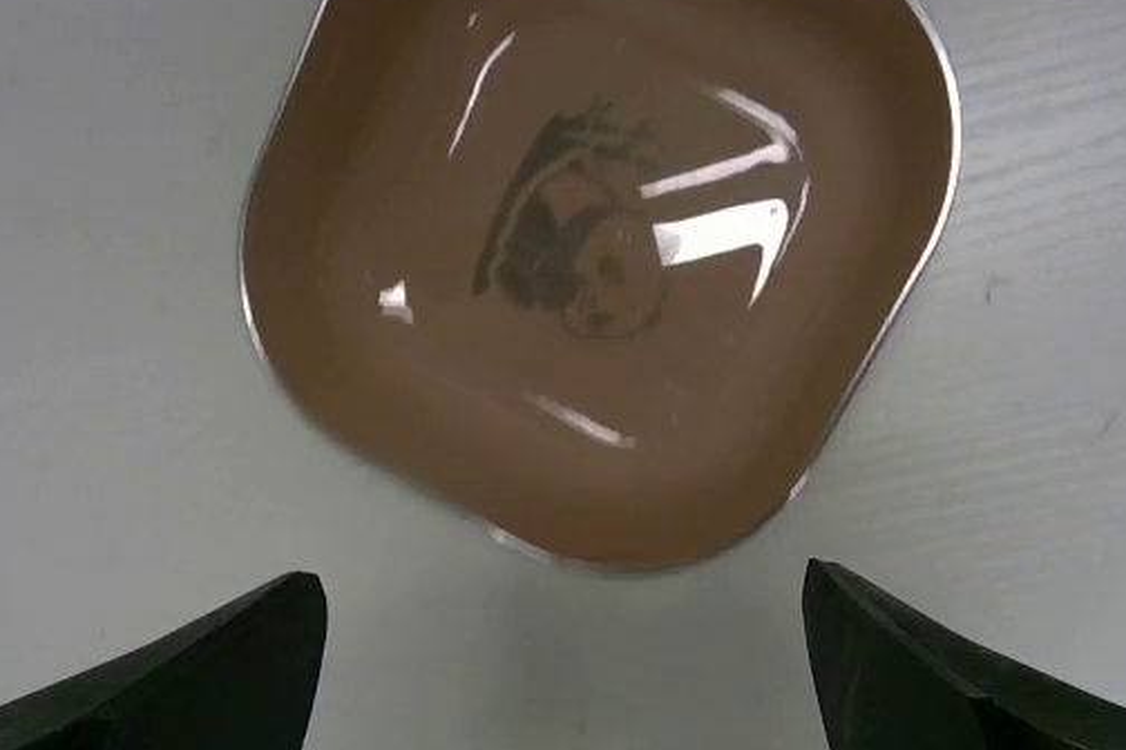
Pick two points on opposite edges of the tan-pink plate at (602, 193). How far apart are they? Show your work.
Actual span ~ 15.1 cm
Opposite edges: (290, 82), (888, 325)
Span in pixels = sqrt((888 - 290)**2 + (325 - 82)**2) = 645 px
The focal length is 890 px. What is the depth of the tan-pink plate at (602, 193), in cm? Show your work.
Depth = focal length * actual span / span in pixels = 890 * 15.1 / 645 = 20.8 cm
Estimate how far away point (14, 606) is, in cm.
27.6
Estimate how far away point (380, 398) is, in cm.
22.8
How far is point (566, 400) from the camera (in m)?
0.23
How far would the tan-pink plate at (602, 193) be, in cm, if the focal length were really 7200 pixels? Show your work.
Depth = focal length * actual span / span in pixels = 7200 * 15.1 / 645 = 168.6 cm
